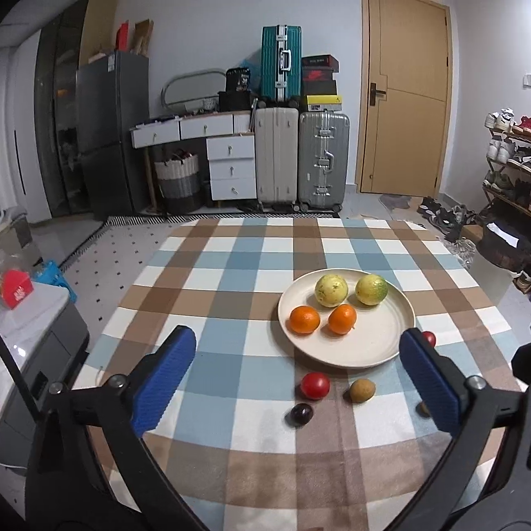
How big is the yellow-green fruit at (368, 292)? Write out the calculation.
Actual size ≈ 5.0 cm
Opposite edges: (363, 304), (378, 275)
Size in pixels = √((378 − 363)² + (304 − 275)²) = 33 px
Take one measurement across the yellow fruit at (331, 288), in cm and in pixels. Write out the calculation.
Actual size ≈ 5.0 cm
Opposite edges: (318, 302), (342, 278)
Size in pixels = √((342 − 318)² + (302 − 278)²) = 34 px
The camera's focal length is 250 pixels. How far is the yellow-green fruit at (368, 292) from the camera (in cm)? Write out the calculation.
Depth = focal length × actual size ÷ size in pixels = 250 × 5.0 ÷ 33 = 37.9 cm
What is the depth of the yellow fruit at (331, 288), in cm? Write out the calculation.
Depth = focal length × actual size ÷ size in pixels = 250 × 5.0 ÷ 34 = 36.8 cm
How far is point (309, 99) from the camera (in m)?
1.553
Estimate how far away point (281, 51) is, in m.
1.284
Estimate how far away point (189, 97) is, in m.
1.734
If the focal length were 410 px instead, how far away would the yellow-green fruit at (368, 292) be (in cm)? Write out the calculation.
Depth = focal length × actual size ÷ size in pixels = 410 × 5.0 ÷ 33 = 62.1 cm
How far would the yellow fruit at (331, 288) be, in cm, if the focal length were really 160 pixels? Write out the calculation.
Depth = focal length × actual size ÷ size in pixels = 160 × 5.0 ÷ 34 = 23.5 cm
